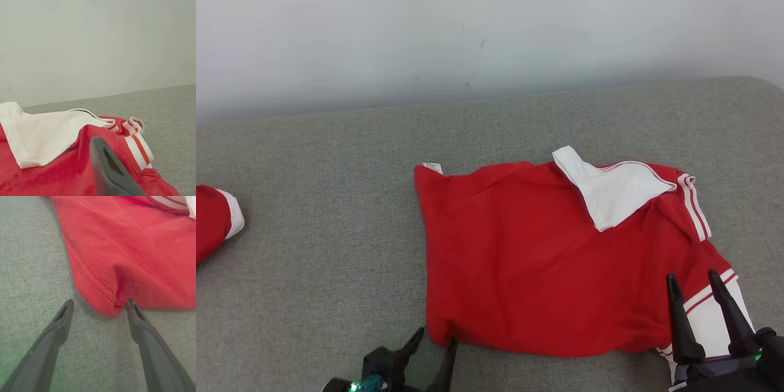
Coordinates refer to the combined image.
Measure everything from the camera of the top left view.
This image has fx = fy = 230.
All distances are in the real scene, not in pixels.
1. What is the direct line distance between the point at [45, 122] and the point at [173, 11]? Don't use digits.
forty-six centimetres
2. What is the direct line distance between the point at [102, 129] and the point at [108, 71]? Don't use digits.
thirty-eight centimetres
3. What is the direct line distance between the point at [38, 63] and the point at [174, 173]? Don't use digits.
forty-four centimetres
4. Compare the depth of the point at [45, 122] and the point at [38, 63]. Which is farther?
the point at [38, 63]
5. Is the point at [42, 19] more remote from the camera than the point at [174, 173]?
yes
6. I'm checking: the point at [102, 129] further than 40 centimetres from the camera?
no
